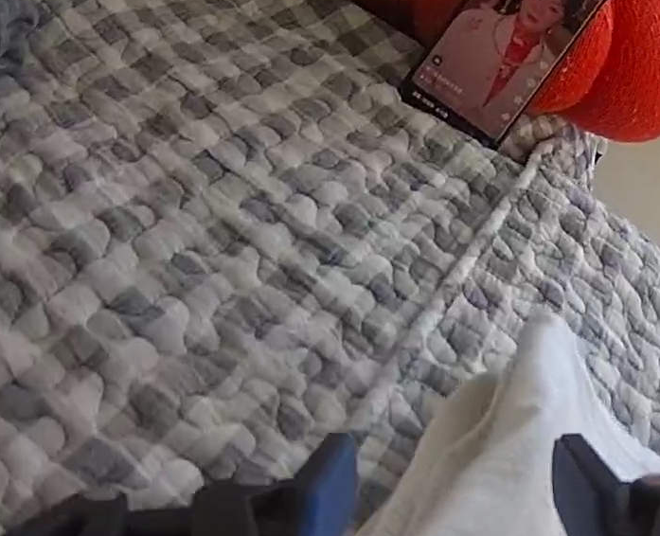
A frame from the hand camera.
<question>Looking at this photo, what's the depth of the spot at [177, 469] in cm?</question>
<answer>roughly 23.2 cm</answer>
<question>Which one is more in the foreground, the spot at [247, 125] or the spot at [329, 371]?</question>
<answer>the spot at [329, 371]</answer>
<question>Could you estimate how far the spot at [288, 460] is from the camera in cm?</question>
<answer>roughly 24.8 cm</answer>
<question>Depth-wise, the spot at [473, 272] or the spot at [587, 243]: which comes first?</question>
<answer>the spot at [473, 272]</answer>
